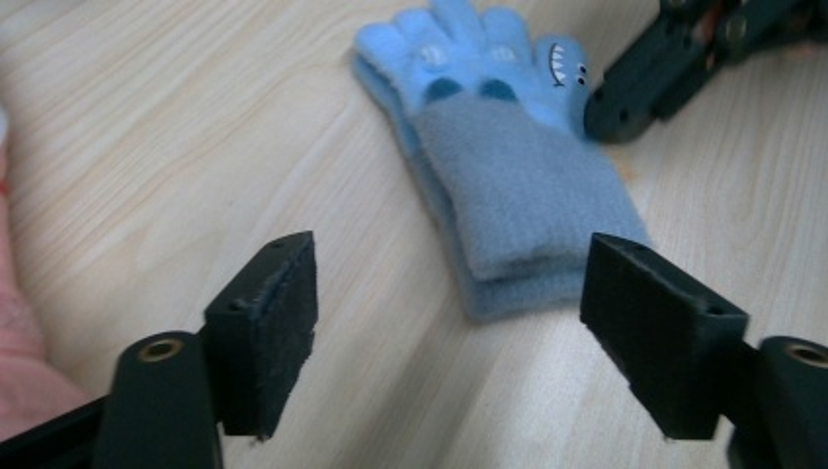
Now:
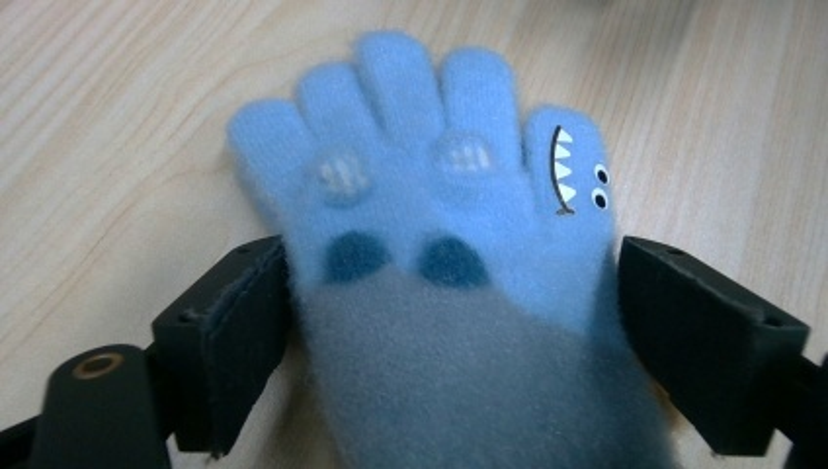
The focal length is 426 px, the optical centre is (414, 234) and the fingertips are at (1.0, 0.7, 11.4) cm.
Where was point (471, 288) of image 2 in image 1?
[509, 101]
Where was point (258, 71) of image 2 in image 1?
[367, 14]
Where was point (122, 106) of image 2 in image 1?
[277, 24]
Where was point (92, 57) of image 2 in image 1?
out of view
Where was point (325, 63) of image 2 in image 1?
[410, 9]
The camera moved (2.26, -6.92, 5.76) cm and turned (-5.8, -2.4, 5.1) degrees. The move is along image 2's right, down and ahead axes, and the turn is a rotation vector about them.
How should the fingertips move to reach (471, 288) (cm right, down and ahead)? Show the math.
In image 1: (509, 101)
Lens distortion: small
Corrected for the turn = (509, 101) rotated by (5.8, 2.4, -5.1) degrees = (517, 41)
Parallax in y = 41 - 288 = -247 px
Pixels from centre = 41 - 234 = -193 px
Depth = (focal length * move down - pixels from centre * move ahead) / parallax = (426 * (-6.92) - (-193) * 5.76) / (-247) = (-2947.92 - (-1111.68)) / (-247) = -1836.24 / (-247) = 7.4 cm
Right of the camera = (x - centre x) * depth / focal length = (471 - 414) * 7.4 / 426 = 1.0 cm
Down from the camera = (y - centre y) * depth / focal length = (288 - 234) * 7.4 / 426 = 0.9 cm
From the fingertips = (right, down, depth) - fingertips = (1.0, 0.9, 7.4) - (1.0, 0.7, 11.4) = (0.0, 0.2, -4.0) cm
Is that point where the fingertips would close? maybe
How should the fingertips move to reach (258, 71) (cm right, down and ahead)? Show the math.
In image 1: (367, 14)
Lens distortion: small
Corrected for the turn = (367, 14) rotated by (5.8, 2.4, -5.1) degrees = (360, -38)
Parallax in y = -38 - 71 = -109 px
Pixels from centre = -38 - 234 = -272 px
Depth = (focal length * move down - pixels from centre * move ahead) / parallax = (426 * (-6.92) - (-272) * 5.76) / (-109) = (-2947.92 - (-1566.72)) / (-109) = -1381.2 / (-109) = 12.7 cm
Right of the camera = (x - centre x) * depth / focal length = (258 - 414) * 12.7 / 426 = -4.7 cm
Down from the camera = (y - centre y) * depth / focal length = (71 - 234) * 12.7 / 426 = -4.9 cm
From the fingertips = (right, down, depth) - fingertips = (-4.7, -4.9, 12.7) - (1.0, 0.7, 11.4) = (-5.7, -5.6, 1.3) cm
Is that point where the fingertips would close? no
